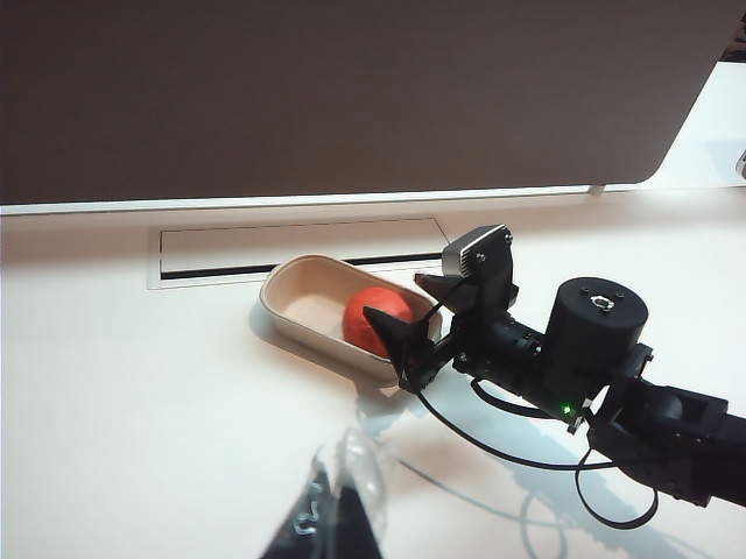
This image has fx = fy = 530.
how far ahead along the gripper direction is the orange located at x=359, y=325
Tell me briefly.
About 374mm, forward only.
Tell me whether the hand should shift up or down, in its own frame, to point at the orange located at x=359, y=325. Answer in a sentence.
The gripper should go down.
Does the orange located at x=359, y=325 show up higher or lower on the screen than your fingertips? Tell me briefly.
The orange located at x=359, y=325 is higher in the picture.
